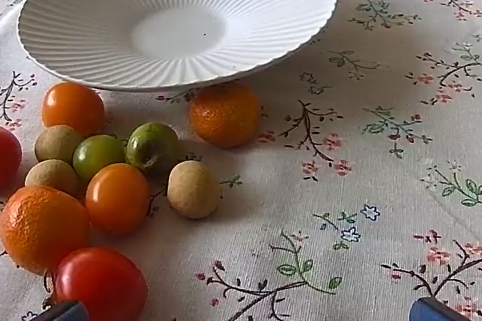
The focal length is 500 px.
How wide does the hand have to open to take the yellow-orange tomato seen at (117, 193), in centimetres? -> 3.0 cm, roughly.
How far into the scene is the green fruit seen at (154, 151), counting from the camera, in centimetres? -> About 23.4 cm from the camera.
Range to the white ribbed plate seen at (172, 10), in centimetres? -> Roughly 34.6 cm from the viewpoint.
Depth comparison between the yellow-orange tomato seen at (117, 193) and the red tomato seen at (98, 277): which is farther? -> The yellow-orange tomato is further away.
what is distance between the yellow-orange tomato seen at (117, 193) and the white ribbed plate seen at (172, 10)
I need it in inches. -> Approximately 7.3 in.
